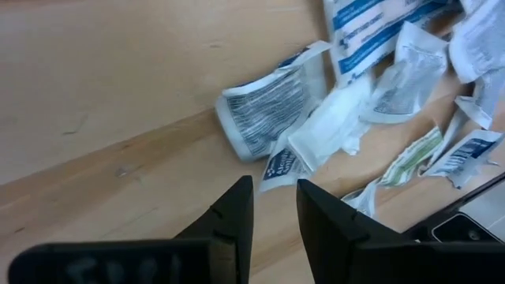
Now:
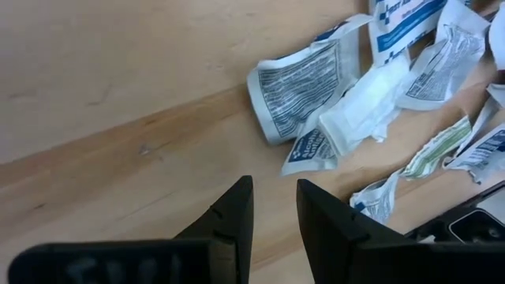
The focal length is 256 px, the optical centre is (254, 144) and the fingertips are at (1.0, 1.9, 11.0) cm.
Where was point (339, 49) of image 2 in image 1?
[304, 72]
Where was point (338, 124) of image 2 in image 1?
[305, 142]
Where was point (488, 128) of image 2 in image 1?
[459, 136]
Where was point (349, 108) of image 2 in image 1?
[315, 127]
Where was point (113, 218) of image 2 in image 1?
[95, 236]
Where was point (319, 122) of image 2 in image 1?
[288, 142]
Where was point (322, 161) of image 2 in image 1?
[297, 175]
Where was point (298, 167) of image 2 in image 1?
[273, 183]
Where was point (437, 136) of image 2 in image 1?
[411, 146]
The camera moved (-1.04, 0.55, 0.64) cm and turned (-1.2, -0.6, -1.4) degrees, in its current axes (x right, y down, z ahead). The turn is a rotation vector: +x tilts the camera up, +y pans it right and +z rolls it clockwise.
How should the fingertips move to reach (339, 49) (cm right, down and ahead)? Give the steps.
In image 1: (304, 72)
Lens distortion: small
Without the rotation = (304, 72) rotated by (1.2, 0.6, 1.4) degrees = (309, 67)
Parallax in x = 309 - 339 = -30 px
Pixels from centre = 309 - 254 = 55 px
Depth = (focal length * move right - pixels from centre * move ahead) / parallax = (256 * (-1.04) - 55 * 0.64) / (-30) = (-266.24 - 35.2) / (-30) = -301.44 / (-30) = 10.0 cm
Right of the camera = (x - centre x) * depth / focal length = (339 - 254) * 10.0 / 256 = 3.3 cm
Down from the camera = (y - centre y) * depth / focal length = (49 - 144) * 10.0 / 256 = -3.7 cm
From the fingertips = (right, down, depth) - fingertips = (3.3, -3.7, 10.0) - (1.0, 1.9, 11.0) = (2.3, -5.6, -1.0) cm
Between the fingers? no
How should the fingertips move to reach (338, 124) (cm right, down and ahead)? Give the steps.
In image 1: (305, 142)
Lens distortion: small
Without the rotation = (305, 142) rotated by (1.2, 0.6, 1.4) degrees = (308, 138)
Parallax in x = 308 - 338 = -30 px
Pixels from centre = 308 - 254 = 54 px
Depth = (focal length * move right - pixels from centre * move ahead) / parallax = (256 * (-1.04) - 54 * 0.64) / (-30) = (-266.24 - 34.56) / (-30) = -300.8 / (-30) = 10.0 cm
Right of the camera = (x - centre x) * depth / focal length = (338 - 254) * 10.0 / 256 = 3.3 cm
Down from the camera = (y - centre y) * depth / focal length = (124 - 144) * 10.0 / 256 = -0.8 cm
From the fingertips = (right, down, depth) - fingertips = (3.3, -0.8, 10.0) - (1.0, 1.9, 11.0) = (2.3, -2.7, -1.0) cm
Between the fingers? no
